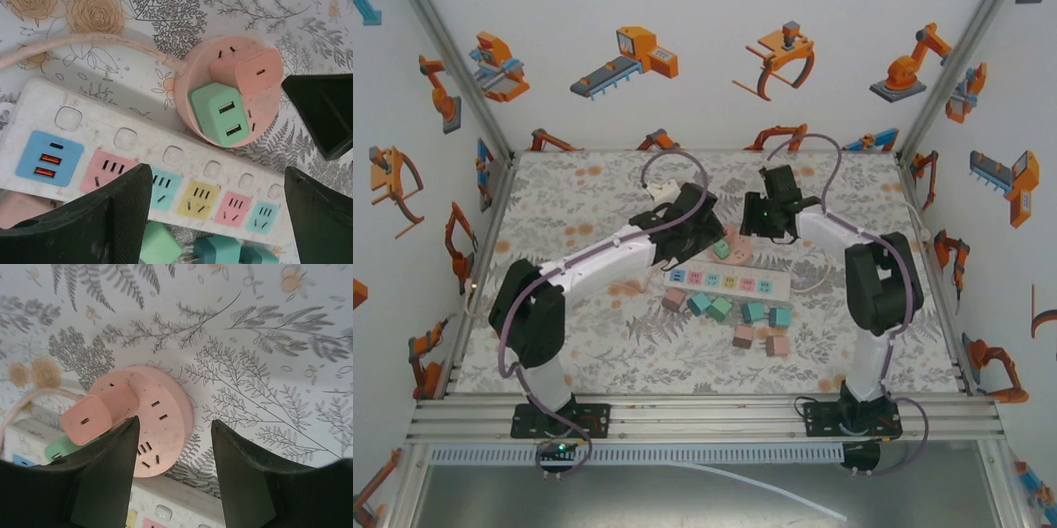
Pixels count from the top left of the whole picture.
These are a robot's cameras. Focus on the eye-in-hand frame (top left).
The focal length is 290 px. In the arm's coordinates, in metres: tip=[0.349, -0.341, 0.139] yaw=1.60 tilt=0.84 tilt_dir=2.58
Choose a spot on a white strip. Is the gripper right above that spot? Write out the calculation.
White strip: pixel (130, 142)
Spot straight below the gripper: (156, 137)
Gap right in the image ≈ -0.021 m
Gap up in the image ≈ -0.001 m
Image right, in the arm's axes = (cos(yaw), sin(yaw)) = (cos(1.60), sin(1.60)) = (-0.029, 1.000)
Image up, in the arm's axes = (-sin(yaw), cos(yaw)) = (-1.000, -0.029)
Move = gap right * image right + gap up * image up = -0.021 * (-0.029, 1.000) + (-0.001) * (-1.000, -0.029) = (0.002, -0.021) m
Target = tip + move = (0.349, -0.341) + (0.002, -0.021) = (0.351, -0.362) m
Length of the move = sqrt(0.002^2 + (-0.021)^2) = 0.021 m
Lined up (within 0.02 m)? 0.021 >= 0.02, so no
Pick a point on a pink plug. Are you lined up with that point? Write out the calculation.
Pink plug: pixel (249, 70)
Spot straight below the gripper: (156, 137)
Gap right in the image ≈ 0.055 m
Gap up in the image ≈ 0.052 m
Image right, in the arm's axes = (cos(yaw), sin(yaw)) = (cos(1.60), sin(1.60)) = (-0.029, 1.000)
Image up, in the arm's axes = (-sin(yaw), cos(yaw)) = (-1.000, -0.029)
Move = gap right * image right + gap up * image up = 0.055 * (-0.029, 1.000) + 0.052 * (-1.000, -0.029) = (-0.054, 0.053) m
Target = tip + move = (0.349, -0.341) + (-0.054, 0.053) = (0.295, -0.288) m
Length of the move = sqrt((-0.054)^2 + 0.053^2) = 0.076 m
Lined up (within 0.02 m)? 0.076 >= 0.02, so no
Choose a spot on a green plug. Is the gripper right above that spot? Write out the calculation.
Green plug: pixel (220, 112)
Spot straight below the gripper: (156, 137)
Gap right in the image ≈ 0.031 m
Gap up in the image ≈ 0.022 m
Image right, in the arm's axes = (cos(yaw), sin(yaw)) = (cos(1.60), sin(1.60)) = (-0.029, 1.000)
Image up, in the arm's axes = (-sin(yaw), cos(yaw)) = (-1.000, -0.029)
Move = gap right * image right + gap up * image up = 0.031 * (-0.029, 1.000) + 0.022 * (-1.000, -0.029) = (-0.023, 0.030) m
Target = tip + move = (0.349, -0.341) + (-0.023, 0.030) = (0.326, -0.311) m
Length of the move = sqrt((-0.023)^2 + 0.030^2) = 0.038 m
Lined up (within 0.02 m)? 0.038 >= 0.02, so no
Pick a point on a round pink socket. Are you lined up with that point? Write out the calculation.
Round pink socket: pixel (191, 76)
Spot straight below the gripper: (156, 137)
Gap right in the image ≈ 0.029 m
Gap up in the image ≈ 0.048 m
Image right, in the arm's axes = (cos(yaw), sin(yaw)) = (cos(1.60), sin(1.60)) = (-0.029, 1.000)
Image up, in the arm's axes = (-sin(yaw), cos(yaw)) = (-1.000, -0.029)
Move = gap right * image right + gap up * image up = 0.029 * (-0.029, 1.000) + 0.048 * (-1.000, -0.029) = (-0.049, 0.028) m
Target = tip + move = (0.349, -0.341) + (-0.049, 0.028) = (0.300, -0.313) m
Length of the move = sqrt((-0.049)^2 + 0.028^2) = 0.056 m
Lined up (within 0.02 m)? 0.056 >= 0.02, so no
